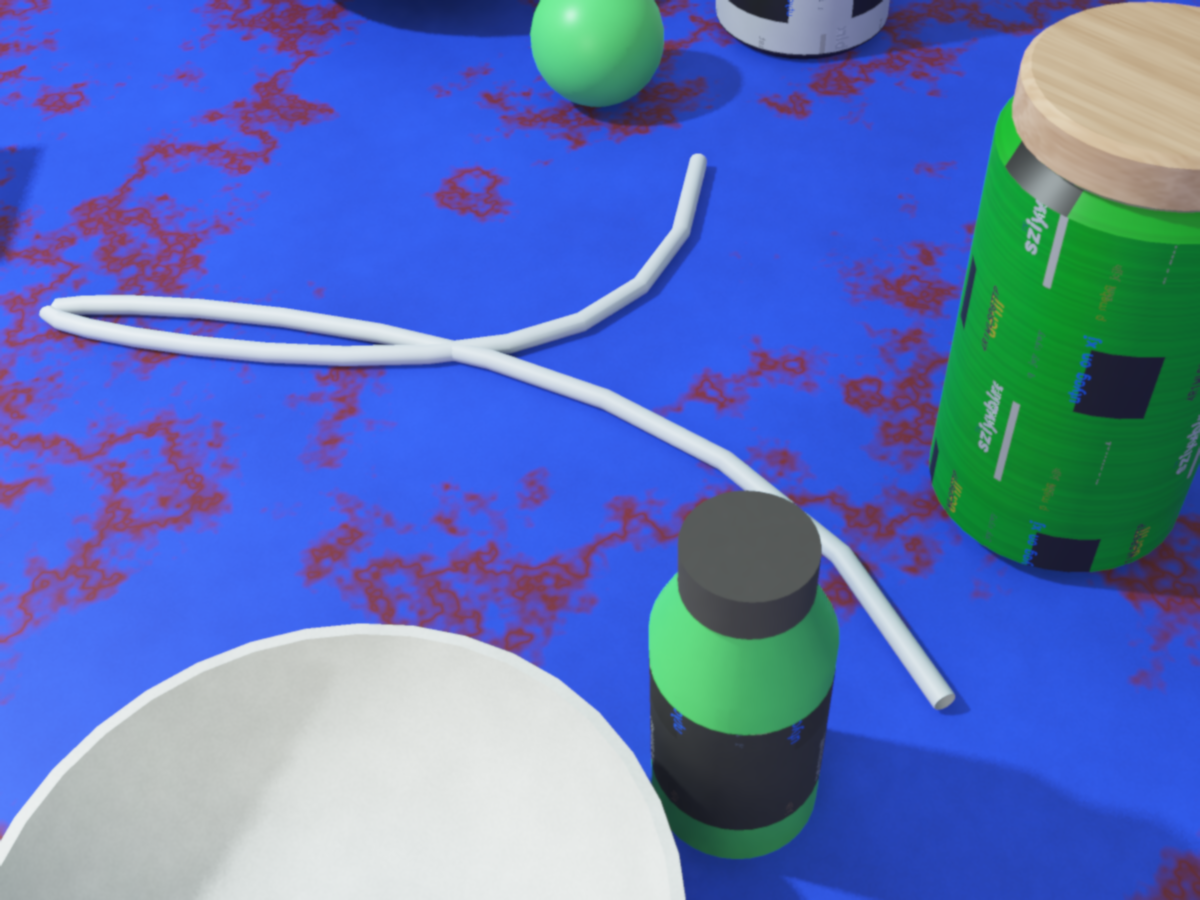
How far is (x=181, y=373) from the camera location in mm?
480

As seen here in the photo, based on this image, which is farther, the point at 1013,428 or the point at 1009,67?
the point at 1009,67

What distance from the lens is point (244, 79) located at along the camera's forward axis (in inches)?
23.69

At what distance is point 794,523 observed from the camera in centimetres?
29.8

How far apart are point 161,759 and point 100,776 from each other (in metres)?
0.015

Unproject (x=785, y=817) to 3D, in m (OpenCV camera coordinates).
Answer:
(0.045, 0.089, 0.343)

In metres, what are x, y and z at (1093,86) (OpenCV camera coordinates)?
(0.113, -0.083, 0.323)

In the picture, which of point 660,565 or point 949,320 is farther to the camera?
point 949,320

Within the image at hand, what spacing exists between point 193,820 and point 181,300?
21.2 cm

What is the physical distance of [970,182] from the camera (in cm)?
53.6

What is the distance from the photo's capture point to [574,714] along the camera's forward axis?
332 mm

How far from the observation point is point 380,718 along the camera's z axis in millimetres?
356

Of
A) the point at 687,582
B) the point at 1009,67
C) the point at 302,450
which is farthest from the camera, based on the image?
the point at 1009,67

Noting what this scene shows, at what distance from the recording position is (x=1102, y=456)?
1.202ft

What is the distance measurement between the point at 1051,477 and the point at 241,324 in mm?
278

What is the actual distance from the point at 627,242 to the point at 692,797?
0.793ft

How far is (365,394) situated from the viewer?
47.0cm

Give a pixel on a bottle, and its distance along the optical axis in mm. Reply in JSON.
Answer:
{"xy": [741, 676], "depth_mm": 299}
